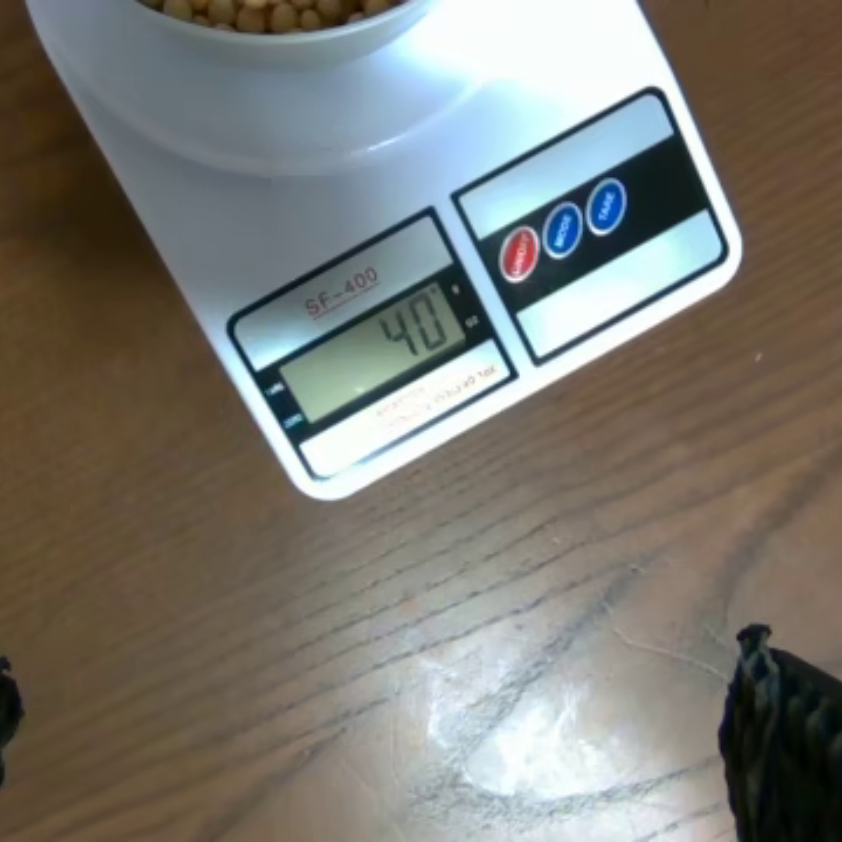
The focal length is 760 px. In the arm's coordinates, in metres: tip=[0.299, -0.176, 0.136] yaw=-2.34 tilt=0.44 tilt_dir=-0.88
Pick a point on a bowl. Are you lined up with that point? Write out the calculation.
Bowl: at (326, 47)
Spot straight below the gripper: (350, 519)
Gap right in the image ≈ -0.007 m
Gap up in the image ≈ 0.118 m
Image right, in the arm's axes = (cos(yaw), sin(yaw)) = (cos(-2.34), sin(-2.34)) = (-0.696, -0.718)
Image up, in the arm's axes = (-sin(yaw), cos(yaw)) = (0.718, -0.696)
Move = gap right × image right + gap up × image up = -0.007 × (-0.696, -0.718) + 0.118 × (0.718, -0.696) = (0.090, -0.077) m
New position = tip + move = (0.299, -0.176) + (0.090, -0.077) = (0.389, -0.253) m
Length of the move = √(0.090² + (-0.077)²) = 0.118 m
Lined up (within 0.02 m)? 0.118 ≥ 0.02, so no
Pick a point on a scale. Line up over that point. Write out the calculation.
Scale: at (433, 214)
Spot straight below the gripper: (350, 519)
Gap right in the image ≈ 0.023 m
Gap up in the image ≈ 0.090 m
Image right, in the arm's axes = (cos(yaw), sin(yaw)) = (cos(-2.34), sin(-2.34)) = (-0.696, -0.718)
Image up, in the arm's axes = (-sin(yaw), cos(yaw)) = (0.718, -0.696)
Move = gap right × image right + gap up × image up = 0.023 × (-0.696, -0.718) + 0.090 × (0.718, -0.696) = (0.049, -0.079) m
New position = tip + move = (0.299, -0.176) + (0.049, -0.079) = (0.348, -0.255) m
Length of the move = √(0.049² + (-0.079)²) = 0.093 m
Already lined up (within 0.02 m)? 0.093 ≥ 0.02, so no
